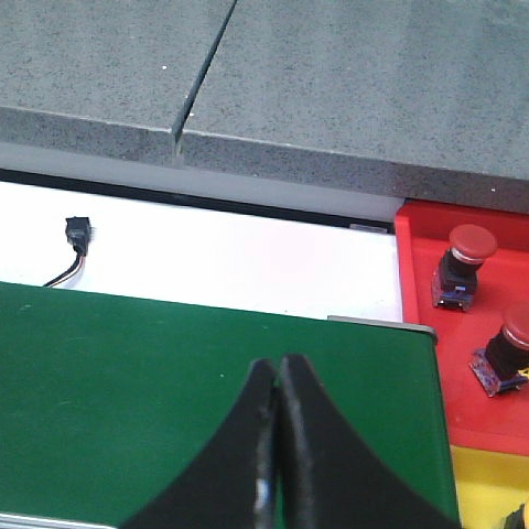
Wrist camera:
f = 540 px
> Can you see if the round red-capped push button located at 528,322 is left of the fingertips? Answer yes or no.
no
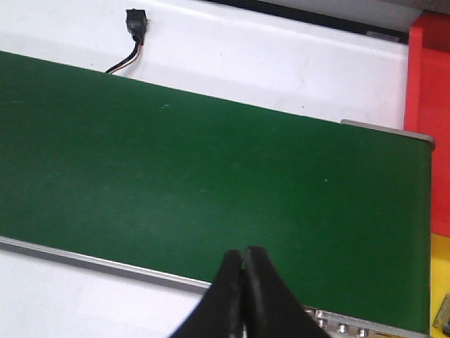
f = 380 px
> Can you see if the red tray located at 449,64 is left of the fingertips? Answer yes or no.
no
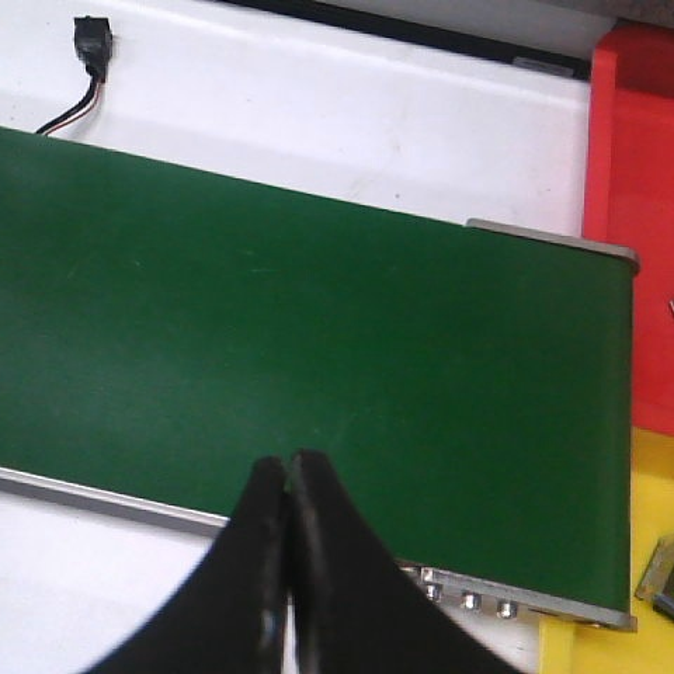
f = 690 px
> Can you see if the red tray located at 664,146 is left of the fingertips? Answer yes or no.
no
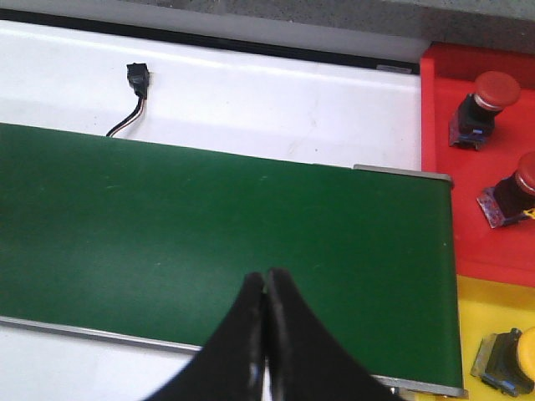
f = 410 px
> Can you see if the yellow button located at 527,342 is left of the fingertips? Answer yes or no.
no
